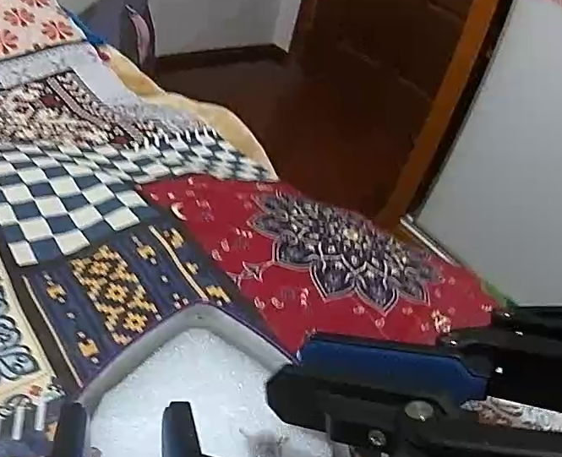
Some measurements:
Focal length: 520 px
Range to the surface at (259, 62) in m? Answer in a sentence.
In this image, the depth of the surface at (259, 62) is roughly 2.200 m.
Range to the surface at (217, 276) in m? Answer in a sentence.
In this image, the depth of the surface at (217, 276) is roughly 0.257 m.
Range to the surface at (520, 105) in m? Answer in a sentence.
In this image, the depth of the surface at (520, 105) is roughly 1.057 m.
Range to the surface at (349, 9) in m? Answer in a sentence.
In this image, the depth of the surface at (349, 9) is roughly 1.911 m.
Range to the surface at (79, 300) in m? Answer in a sentence.
In this image, the depth of the surface at (79, 300) is roughly 0.224 m.
Range to the surface at (40, 126) in m? Answer in a sentence.
In this image, the depth of the surface at (40, 126) is roughly 0.472 m.
Give the depth of the surface at (86, 139) relative to the camera. Use m. Answer in a sentence.
The depth of the surface at (86, 139) is 0.419 m.
